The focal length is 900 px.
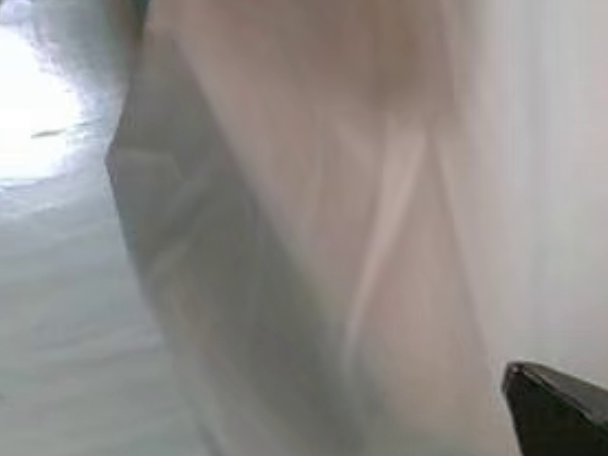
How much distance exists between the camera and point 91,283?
0.584 m

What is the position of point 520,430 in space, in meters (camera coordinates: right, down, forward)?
(0.026, 0.025, 0.113)

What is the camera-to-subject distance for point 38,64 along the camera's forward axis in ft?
1.741

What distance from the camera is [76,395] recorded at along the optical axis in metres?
0.606

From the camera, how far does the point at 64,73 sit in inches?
21.08

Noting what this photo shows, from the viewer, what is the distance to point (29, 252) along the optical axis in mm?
567

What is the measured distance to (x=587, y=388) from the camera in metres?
0.105

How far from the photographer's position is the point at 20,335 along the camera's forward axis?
22.92 inches

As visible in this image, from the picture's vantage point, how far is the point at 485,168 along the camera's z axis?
150 millimetres

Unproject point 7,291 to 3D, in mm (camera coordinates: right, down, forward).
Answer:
(-198, 42, 572)

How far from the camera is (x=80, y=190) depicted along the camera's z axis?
563 millimetres
